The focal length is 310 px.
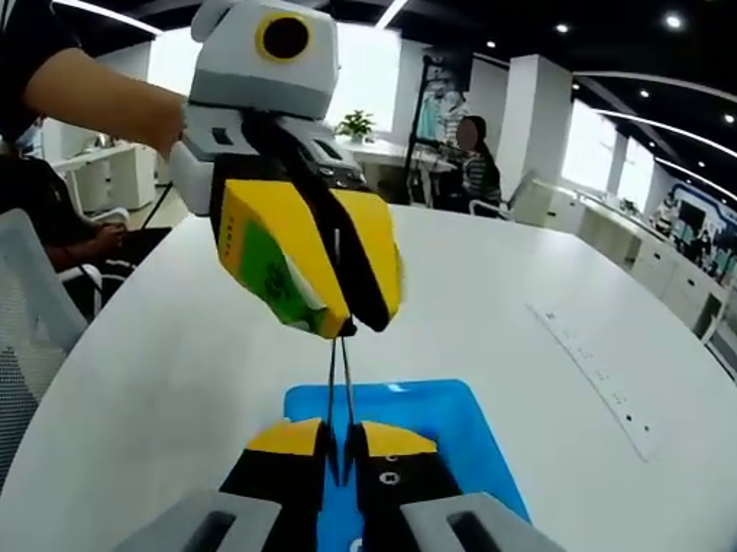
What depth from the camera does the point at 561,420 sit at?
229 mm

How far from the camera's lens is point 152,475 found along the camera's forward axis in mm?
131

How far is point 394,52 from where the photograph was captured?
11.937 ft

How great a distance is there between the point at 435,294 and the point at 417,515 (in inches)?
14.15

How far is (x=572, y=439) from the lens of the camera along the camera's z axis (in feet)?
0.680

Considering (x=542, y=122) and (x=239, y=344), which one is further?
(x=542, y=122)

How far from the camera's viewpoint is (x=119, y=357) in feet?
0.682

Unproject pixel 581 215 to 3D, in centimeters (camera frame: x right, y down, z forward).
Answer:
(210.6, -60.5, 244.2)

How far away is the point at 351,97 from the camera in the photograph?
389.7 centimetres

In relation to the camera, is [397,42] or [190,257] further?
[397,42]

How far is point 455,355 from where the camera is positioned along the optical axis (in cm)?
30.0

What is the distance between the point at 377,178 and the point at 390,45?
8.462 ft

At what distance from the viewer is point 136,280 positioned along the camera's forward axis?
1.041ft

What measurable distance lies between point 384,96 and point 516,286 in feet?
14.346

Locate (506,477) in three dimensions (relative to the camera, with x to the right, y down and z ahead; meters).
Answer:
(0.081, 0.112, 0.133)

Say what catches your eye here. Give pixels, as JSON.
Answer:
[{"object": "thin metal tweezers", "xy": [349, 393]}]

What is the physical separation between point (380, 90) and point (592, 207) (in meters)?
3.242

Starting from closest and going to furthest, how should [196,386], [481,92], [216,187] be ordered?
[216,187], [196,386], [481,92]
